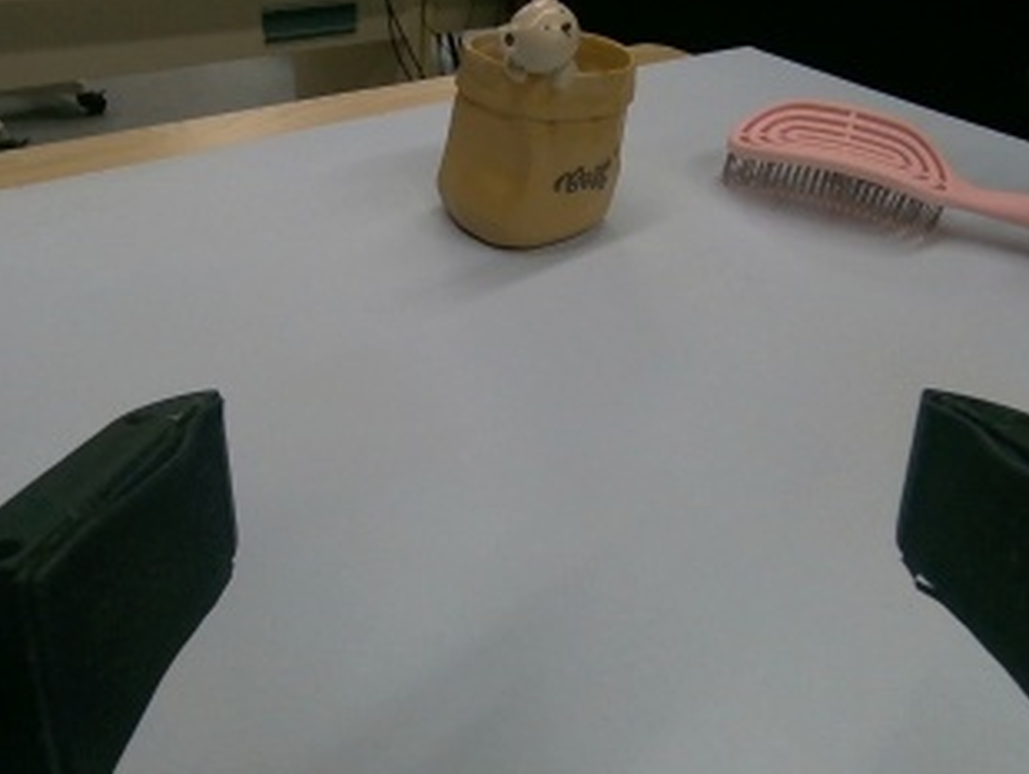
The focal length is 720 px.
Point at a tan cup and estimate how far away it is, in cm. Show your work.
Position in the image: (529, 167)
Edges: (454, 124), (618, 152)
Span in pixels = sqrt((618 - 454)^2 + (152 - 124)^2) = 166 px
True span: about 7.3 cm
Distance = focal length * true span / span in pixels = 720 * 7.3 / 166 = 31.7 cm
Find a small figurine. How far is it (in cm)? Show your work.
Position in the image: (539, 34)
Edges: (506, 26), (578, 38)
Span in pixels = sqrt((578 - 506)^2 + (38 - 26)^2) = 73 px
True span: about 2.7 cm
Distance = focal length * true span / span in pixels = 720 * 2.7 / 73 = 26.6 cm
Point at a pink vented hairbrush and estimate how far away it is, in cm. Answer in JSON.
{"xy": [831, 154], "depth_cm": 37.4}
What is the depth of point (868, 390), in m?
0.272
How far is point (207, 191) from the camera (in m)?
0.348
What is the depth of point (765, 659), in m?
0.180
